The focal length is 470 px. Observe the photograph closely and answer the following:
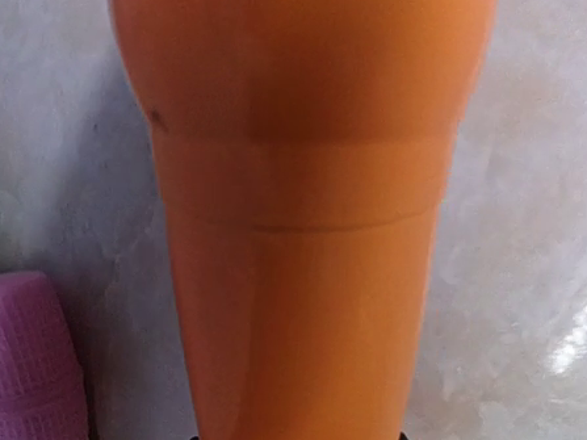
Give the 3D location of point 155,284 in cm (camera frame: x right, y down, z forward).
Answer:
(-4.3, 2.0, 14.1)

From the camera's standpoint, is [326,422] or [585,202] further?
[585,202]

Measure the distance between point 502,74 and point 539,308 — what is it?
6.1 centimetres

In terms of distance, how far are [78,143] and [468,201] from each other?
126 millimetres

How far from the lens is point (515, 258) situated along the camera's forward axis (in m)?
0.11

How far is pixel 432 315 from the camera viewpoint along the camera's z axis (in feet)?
0.38

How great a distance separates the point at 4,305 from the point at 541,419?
0.16 meters

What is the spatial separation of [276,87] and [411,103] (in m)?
0.01

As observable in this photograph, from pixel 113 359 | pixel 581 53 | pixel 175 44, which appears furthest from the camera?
pixel 113 359

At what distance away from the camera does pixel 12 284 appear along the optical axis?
127 millimetres

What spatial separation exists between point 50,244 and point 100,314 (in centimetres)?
3.3

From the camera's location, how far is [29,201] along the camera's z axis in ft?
0.52

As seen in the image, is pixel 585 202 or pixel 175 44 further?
pixel 585 202

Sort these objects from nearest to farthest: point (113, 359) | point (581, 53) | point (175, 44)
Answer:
point (175, 44) < point (581, 53) < point (113, 359)

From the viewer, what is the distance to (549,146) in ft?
0.34

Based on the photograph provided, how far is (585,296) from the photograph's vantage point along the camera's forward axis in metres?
0.10

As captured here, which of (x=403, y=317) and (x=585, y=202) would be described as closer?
(x=403, y=317)

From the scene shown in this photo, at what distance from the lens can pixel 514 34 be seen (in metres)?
0.10

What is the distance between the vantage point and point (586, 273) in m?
0.10

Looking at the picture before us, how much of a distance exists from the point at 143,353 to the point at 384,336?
0.364 feet

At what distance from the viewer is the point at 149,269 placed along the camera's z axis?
0.465ft

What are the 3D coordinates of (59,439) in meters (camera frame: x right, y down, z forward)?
(-0.076, 0.072, 0.127)

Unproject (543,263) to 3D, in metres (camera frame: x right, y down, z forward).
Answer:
(0.064, 0.011, 0.107)
